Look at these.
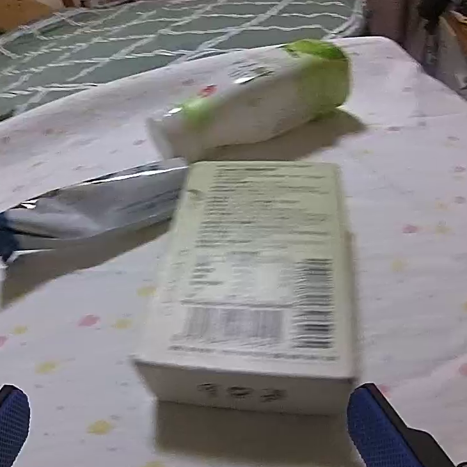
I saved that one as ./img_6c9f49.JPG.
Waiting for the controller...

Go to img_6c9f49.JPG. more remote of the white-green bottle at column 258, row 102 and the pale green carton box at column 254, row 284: The white-green bottle
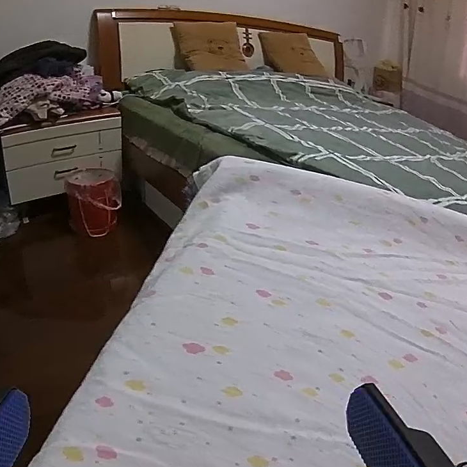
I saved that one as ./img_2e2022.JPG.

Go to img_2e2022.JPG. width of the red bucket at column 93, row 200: 23.8 cm
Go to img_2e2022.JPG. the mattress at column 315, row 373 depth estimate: 19.7 cm
